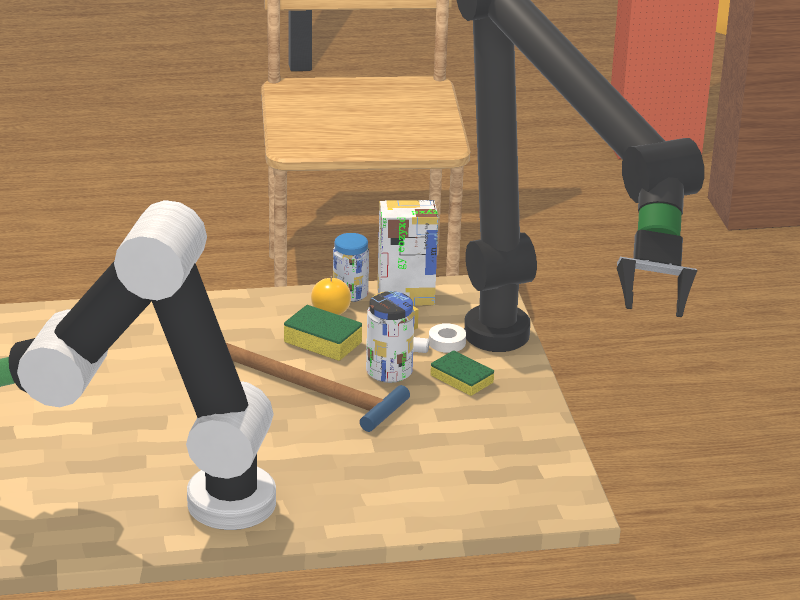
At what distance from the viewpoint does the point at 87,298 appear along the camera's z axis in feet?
9.699

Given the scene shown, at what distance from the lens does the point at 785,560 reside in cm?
404.1

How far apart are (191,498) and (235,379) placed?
0.674 feet

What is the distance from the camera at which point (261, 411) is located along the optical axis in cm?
304.5

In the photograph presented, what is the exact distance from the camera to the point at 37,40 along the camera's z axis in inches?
238.99

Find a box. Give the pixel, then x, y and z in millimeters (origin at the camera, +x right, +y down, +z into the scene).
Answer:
[408,249], at (15, -86, 3574)

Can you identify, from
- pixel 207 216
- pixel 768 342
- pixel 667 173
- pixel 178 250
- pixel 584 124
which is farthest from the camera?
pixel 584 124

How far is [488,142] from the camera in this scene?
3.378 metres

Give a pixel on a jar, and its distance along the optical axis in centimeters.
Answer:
[352, 263], 359.1 centimeters

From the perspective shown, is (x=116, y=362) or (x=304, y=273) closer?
(x=116, y=362)

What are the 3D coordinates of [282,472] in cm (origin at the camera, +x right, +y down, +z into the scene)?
(-17.9, 26.3, 319.4)

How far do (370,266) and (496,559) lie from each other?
45.36 inches

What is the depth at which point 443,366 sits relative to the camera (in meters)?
3.419

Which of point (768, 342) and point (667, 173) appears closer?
point (667, 173)

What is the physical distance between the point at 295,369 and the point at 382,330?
15.9 cm

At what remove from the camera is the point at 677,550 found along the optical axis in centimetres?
406.0

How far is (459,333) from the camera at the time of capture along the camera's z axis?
352.1 centimetres

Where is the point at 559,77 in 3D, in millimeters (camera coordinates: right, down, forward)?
(243, -338, 3185)

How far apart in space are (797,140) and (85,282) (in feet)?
5.722
